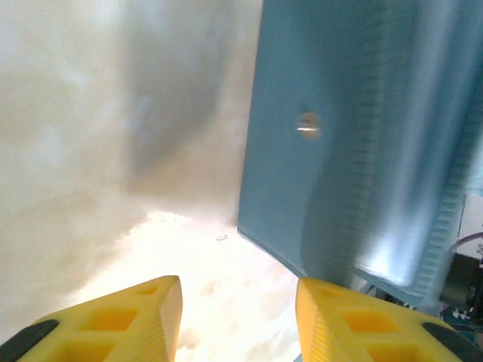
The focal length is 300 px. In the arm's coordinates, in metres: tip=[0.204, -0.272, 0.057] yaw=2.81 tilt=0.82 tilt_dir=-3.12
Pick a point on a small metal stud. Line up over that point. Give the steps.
Small metal stud: pixel (307, 127)
Where the gripper would land: (170, 253)
Error right in the image ≈ 0.034 m
Error up in the image ≈ 0.052 m
Image right, in the arm's axes = (cos(yaw), sin(yaw)) = (cos(2.81), sin(2.81)) = (-0.946, 0.326)
Image up, in the arm's axes = (-sin(yaw), cos(yaw)) = (-0.326, -0.946)
Move = error right × image right + error up × image up = 0.034 × (-0.946, 0.326) + 0.052 × (-0.326, -0.946) = (-0.049, -0.038) m
Target = tip + move = (0.204, -0.272) + (-0.049, -0.038) = (0.155, -0.310) m
Length of the move = √((-0.049)² + (-0.038)²) = 0.062 m
Lined up to begin with (within 0.02 m)? 0.062 ≥ 0.02, so no
